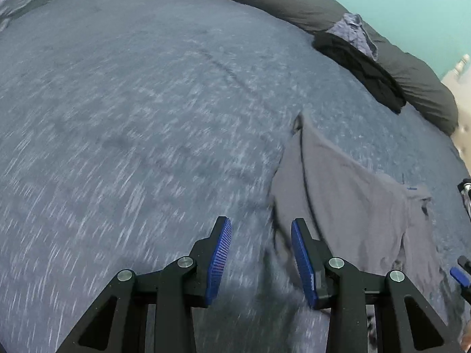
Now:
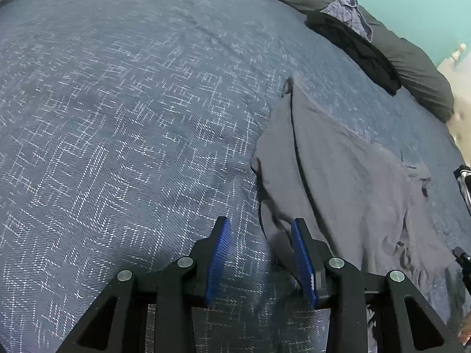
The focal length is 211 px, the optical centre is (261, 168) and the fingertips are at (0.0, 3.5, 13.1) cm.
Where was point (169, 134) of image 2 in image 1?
[196, 176]
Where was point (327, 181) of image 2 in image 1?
[332, 214]
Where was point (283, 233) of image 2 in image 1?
[291, 255]
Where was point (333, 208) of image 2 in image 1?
[337, 236]
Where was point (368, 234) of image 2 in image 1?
[367, 257]
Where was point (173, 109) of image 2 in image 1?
[198, 153]
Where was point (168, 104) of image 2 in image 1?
[193, 147]
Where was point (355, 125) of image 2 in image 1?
[359, 154]
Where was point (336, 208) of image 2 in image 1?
[339, 235]
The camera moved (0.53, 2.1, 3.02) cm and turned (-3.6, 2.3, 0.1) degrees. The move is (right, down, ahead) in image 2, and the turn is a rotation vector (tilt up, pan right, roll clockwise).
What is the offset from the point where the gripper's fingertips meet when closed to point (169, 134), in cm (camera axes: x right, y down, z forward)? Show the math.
Match in image 1: (196, 176)
Lens distortion: too large to triangulate
Estimated depth ≈ 13.9 cm
Right of the camera ≈ -6.6 cm
Down from the camera ≈ -2.4 cm
From the fingertips = (right, down, depth) - fingertips = (-6.6, -2.4, 13.9) - (0.0, 3.5, 13.1) = (-6.6, -5.9, 0.8) cm
If I closed now, would that point be between the fingertips? no
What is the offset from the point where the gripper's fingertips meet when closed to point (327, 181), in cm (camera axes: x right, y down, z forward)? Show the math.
Match in image 1: (332, 214)
Lens distortion: too large to triangulate
Estimated depth ≈ 19.1 cm
Right of the camera ≈ 6.2 cm
Down from the camera ≈ 1.3 cm
From the fingertips = (right, down, depth) - fingertips = (6.2, 1.3, 19.1) - (0.0, 3.5, 13.1) = (6.2, -2.2, 6.0) cm
If I closed now, would that point be between the fingertips? no
